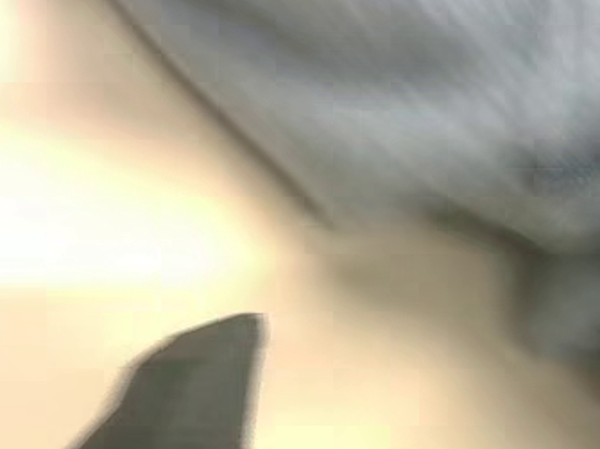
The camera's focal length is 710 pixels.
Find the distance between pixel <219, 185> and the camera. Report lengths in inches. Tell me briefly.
6.2 in from the camera.
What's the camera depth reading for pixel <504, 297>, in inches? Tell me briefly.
About 6.8 in.
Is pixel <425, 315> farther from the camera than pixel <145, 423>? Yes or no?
Yes.
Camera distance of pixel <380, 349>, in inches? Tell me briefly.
6.2 in, roughly.
